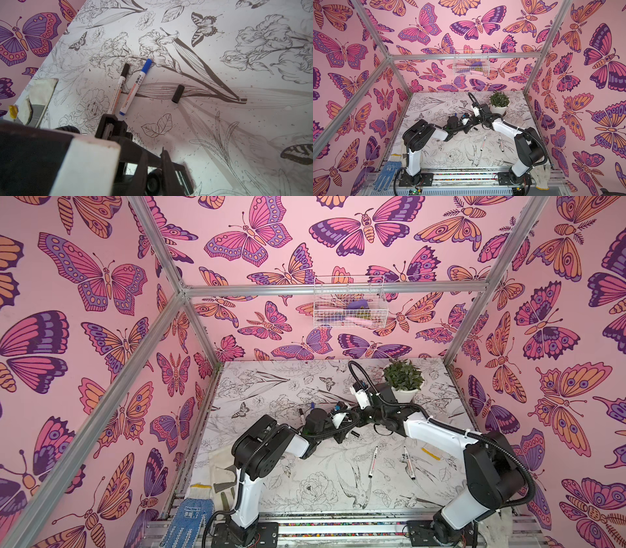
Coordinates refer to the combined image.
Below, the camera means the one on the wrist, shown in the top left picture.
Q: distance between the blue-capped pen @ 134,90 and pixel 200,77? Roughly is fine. 0.14 metres
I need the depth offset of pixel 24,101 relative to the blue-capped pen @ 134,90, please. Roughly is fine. 0.13 metres
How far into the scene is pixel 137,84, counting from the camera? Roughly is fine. 0.25 metres
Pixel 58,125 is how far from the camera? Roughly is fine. 0.31 metres
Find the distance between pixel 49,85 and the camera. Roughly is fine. 0.37 metres
